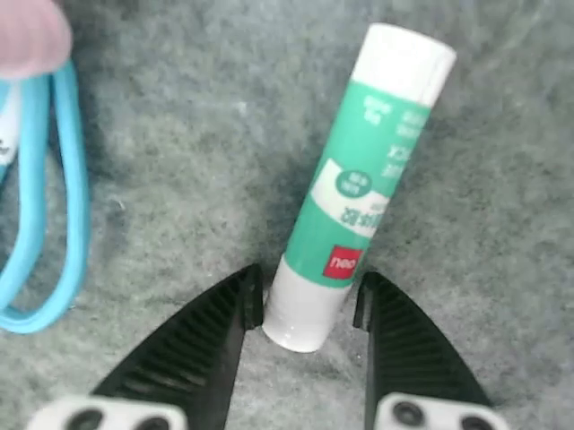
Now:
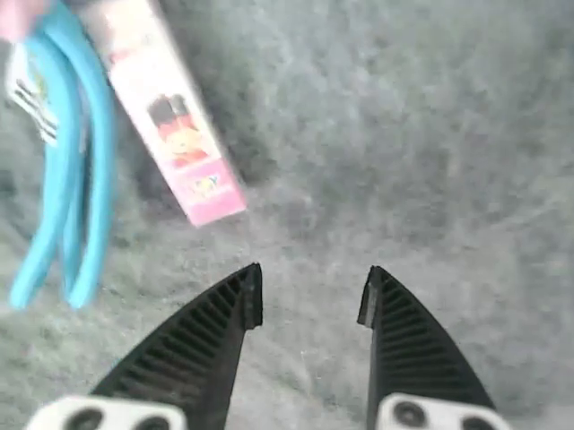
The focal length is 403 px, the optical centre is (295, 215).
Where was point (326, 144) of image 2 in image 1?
[238, 29]
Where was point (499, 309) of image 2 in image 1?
[549, 181]
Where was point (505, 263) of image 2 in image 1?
[529, 111]
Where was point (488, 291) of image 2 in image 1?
[523, 159]
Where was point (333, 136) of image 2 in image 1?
[241, 16]
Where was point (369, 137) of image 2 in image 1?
[283, 0]
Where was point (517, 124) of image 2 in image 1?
out of view
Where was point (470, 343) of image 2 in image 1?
[531, 243]
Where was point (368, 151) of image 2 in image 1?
[290, 19]
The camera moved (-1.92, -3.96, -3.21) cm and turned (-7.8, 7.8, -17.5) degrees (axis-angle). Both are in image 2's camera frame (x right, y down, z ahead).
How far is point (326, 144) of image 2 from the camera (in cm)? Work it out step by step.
Match in image 1: (238, 29)
Lens distortion: small
Corrected for the turn = (238, 29) rotated by (7.8, -7.8, 17.5) degrees = (249, -65)
Disparity in y = -65 - 144 = -209 px
Pixels from centre = -65 - 215 = -280 px
Depth = (focal length * move down - pixels from centre * move ahead) / disparity = (403 * (-3.96) - (-280) * (-3.21)) / (-209) = (-1595.88 - 898.8) / (-209) = -2494.68 / (-209) = 11.9 cm
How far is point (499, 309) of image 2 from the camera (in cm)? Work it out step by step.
Match in image 1: (549, 181)
Lens distortion: small
Corrected for the turn = (549, 181) rotated by (7.8, -7.8, 17.5) degrees = (487, 196)
Disparity in y = 196 - 309 = -113 px
Pixels from centre = 196 - 215 = -19 px
Depth = (focal length * move down - pixels from centre * move ahead) / disparity = (403 * (-3.96) - (-19) * (-3.21)) / (-113) = (-1595.88 - 60.99) / (-113) = -1656.87 / (-113) = 14.7 cm
